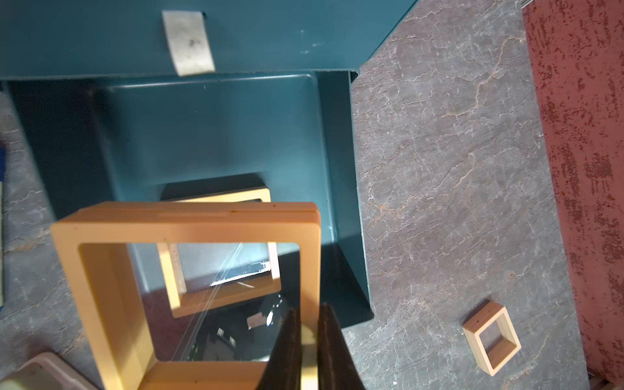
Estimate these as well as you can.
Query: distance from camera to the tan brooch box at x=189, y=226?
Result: 2.9 inches
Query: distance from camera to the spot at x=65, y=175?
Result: 5.2 inches
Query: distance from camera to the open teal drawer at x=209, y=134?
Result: 7.2 inches
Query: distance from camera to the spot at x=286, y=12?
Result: 3.4 inches
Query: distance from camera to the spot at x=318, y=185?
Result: 8.5 inches
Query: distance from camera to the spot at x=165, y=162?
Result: 7.0 inches
